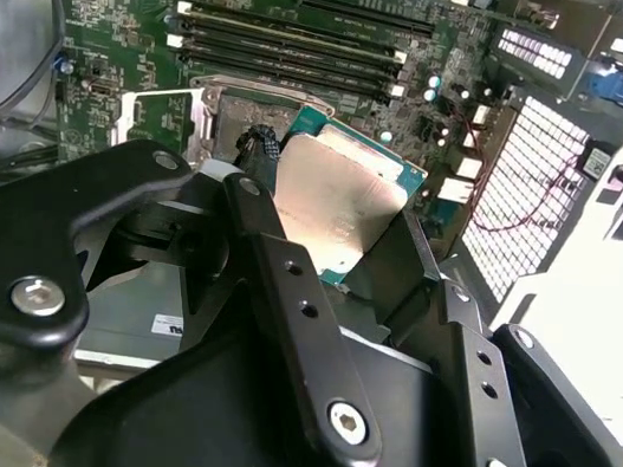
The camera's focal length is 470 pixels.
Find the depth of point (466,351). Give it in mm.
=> Around 96 mm.
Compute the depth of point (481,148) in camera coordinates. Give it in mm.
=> Around 339 mm.
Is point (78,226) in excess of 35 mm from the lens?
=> Yes.
